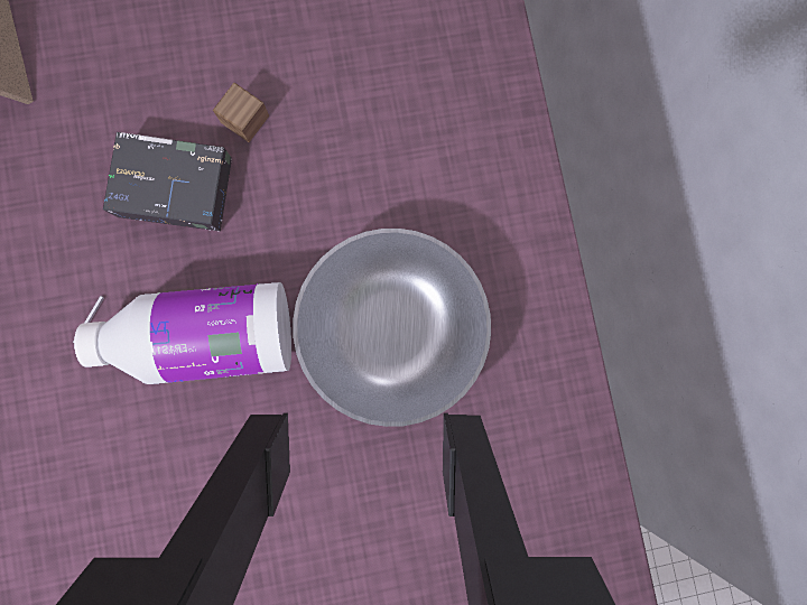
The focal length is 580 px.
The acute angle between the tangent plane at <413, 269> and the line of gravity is 49 deg.
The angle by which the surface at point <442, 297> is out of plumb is 51 deg.
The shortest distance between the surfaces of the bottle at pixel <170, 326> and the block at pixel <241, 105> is 113 millimetres.
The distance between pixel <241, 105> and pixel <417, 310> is 197 millimetres.
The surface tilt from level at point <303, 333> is 65 deg.
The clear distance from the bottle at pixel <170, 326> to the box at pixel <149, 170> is 47 millimetres.
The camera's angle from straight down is 6 deg.
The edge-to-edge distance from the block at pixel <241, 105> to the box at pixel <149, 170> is 17 millimetres.
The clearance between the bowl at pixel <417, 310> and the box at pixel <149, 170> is 81 millimetres.
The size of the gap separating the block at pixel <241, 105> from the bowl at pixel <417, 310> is 111 millimetres.
